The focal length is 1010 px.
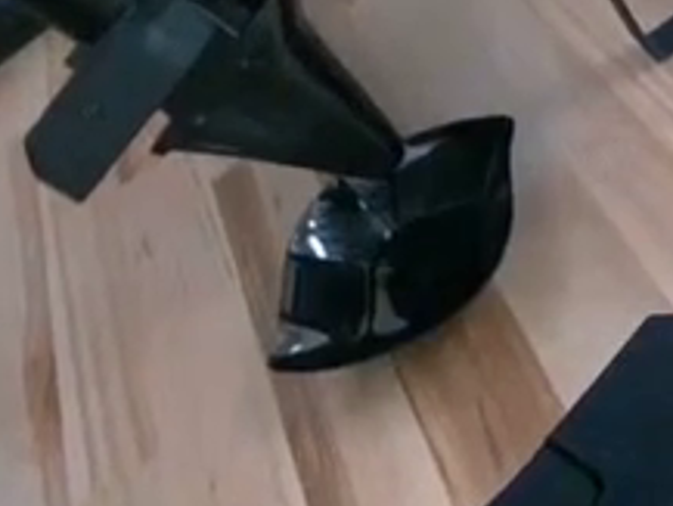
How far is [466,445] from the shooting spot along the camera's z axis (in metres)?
0.314

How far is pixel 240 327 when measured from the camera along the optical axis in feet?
1.324

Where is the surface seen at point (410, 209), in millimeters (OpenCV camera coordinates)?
(27, -15, 355)

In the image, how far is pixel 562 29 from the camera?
1.262ft

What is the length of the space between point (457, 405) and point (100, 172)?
0.126m

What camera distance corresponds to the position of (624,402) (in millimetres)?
80

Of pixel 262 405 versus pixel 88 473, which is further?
pixel 88 473

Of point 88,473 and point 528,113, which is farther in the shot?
point 88,473

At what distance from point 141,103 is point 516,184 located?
0.138 meters

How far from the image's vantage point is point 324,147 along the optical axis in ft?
1.163

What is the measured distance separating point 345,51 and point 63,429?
191mm

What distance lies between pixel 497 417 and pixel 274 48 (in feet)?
0.446

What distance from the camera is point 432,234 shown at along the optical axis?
1.136ft

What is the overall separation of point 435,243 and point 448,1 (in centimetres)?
14.2

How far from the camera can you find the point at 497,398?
1.033ft

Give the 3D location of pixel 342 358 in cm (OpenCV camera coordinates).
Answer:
(0.4, 3.5, 35.3)

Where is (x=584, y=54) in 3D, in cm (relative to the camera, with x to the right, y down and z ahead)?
(9.3, -7.5, 37.0)

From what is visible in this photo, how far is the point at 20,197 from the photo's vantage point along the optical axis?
551mm

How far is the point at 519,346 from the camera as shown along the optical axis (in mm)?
320

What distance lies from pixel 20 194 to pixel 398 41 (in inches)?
8.61
